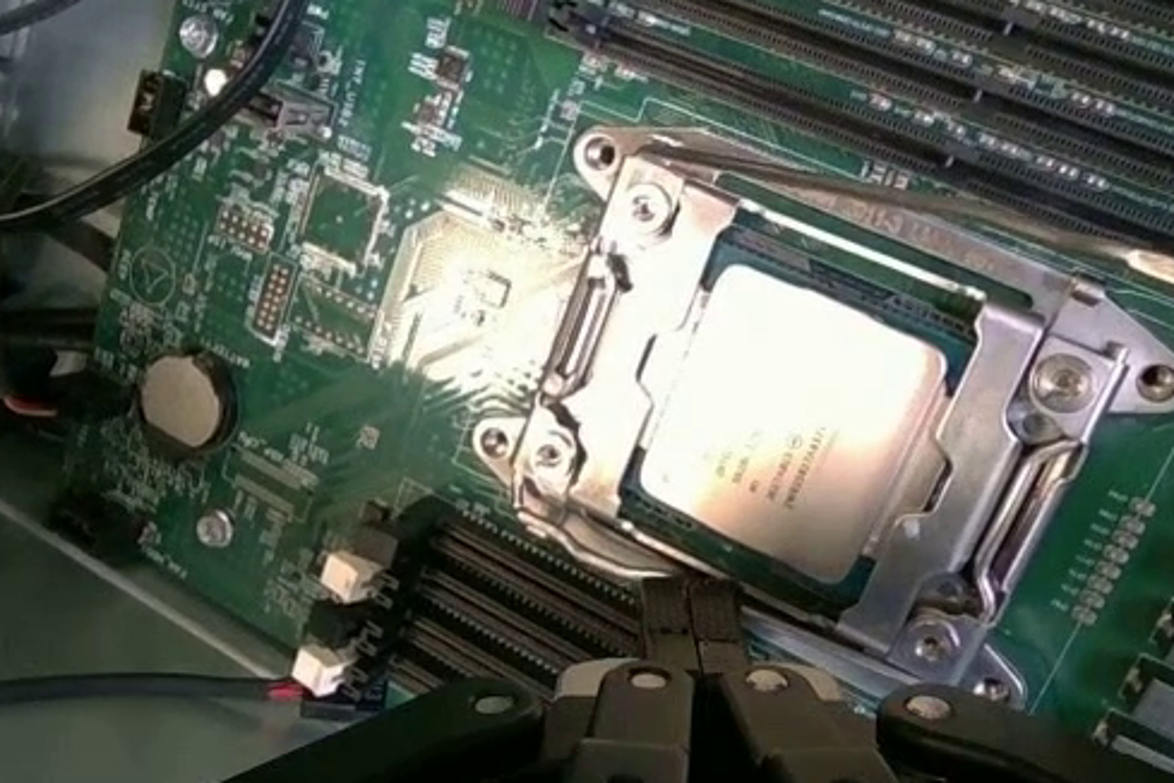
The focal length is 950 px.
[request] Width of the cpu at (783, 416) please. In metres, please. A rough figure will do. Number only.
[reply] 0.04
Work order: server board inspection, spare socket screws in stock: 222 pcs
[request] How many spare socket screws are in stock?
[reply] 222 pcs
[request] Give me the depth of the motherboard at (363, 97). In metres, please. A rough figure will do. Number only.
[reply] 0.18
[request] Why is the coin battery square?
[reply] The coin battery is round, not square.
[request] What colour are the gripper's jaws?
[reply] Black
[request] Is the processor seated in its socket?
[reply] Yes, it is
